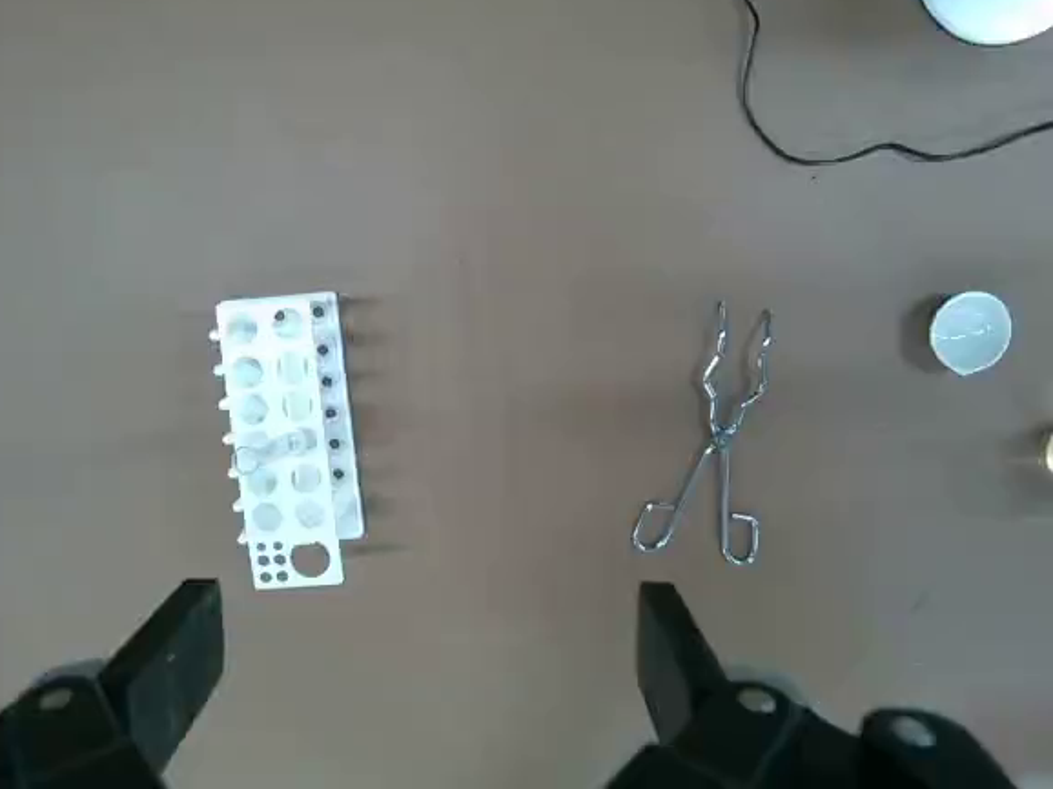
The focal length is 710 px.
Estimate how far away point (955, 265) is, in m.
0.590
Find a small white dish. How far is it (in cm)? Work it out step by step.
Position in the image: (970, 334)
Edge pixels: (941, 362), (1001, 301)
Size in the image = sqrt((1001 - 941)**2 + (362 - 301)**2) = 86 px
Actual size ~ 6.8 cm
Depth = focal length * actual size / size in the image = 710 * 6.8 / 86 = 56.1 cm
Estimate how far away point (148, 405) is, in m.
0.627
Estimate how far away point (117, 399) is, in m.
0.627
